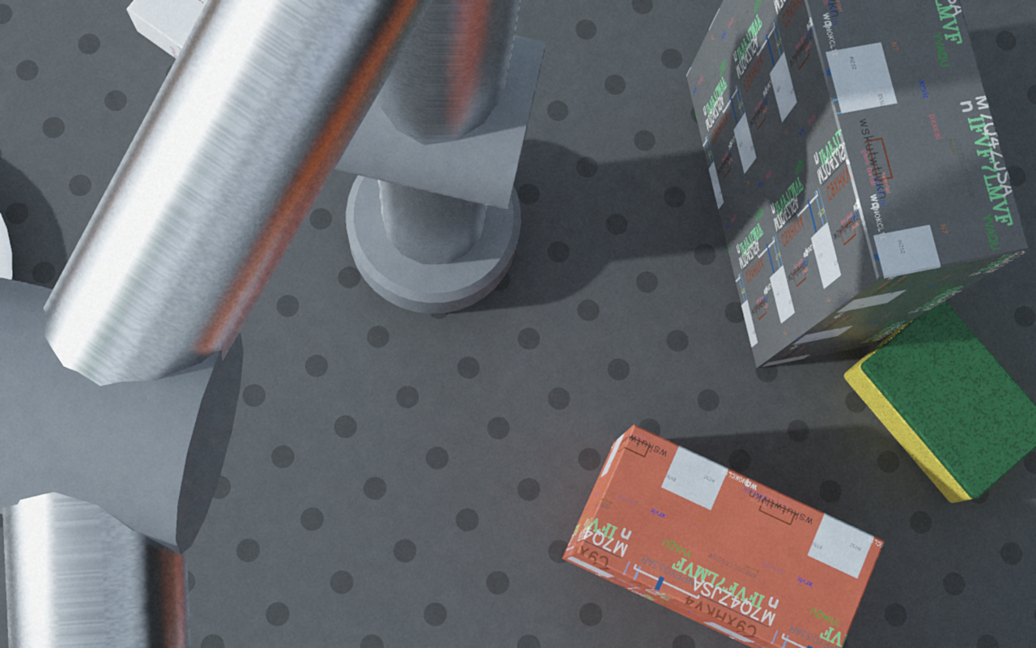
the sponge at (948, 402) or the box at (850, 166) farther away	the sponge
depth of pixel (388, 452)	29.0 inches
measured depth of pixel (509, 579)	28.7 inches
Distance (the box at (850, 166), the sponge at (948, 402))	8.2 inches
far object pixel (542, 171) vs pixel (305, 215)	pixel (542, 171)
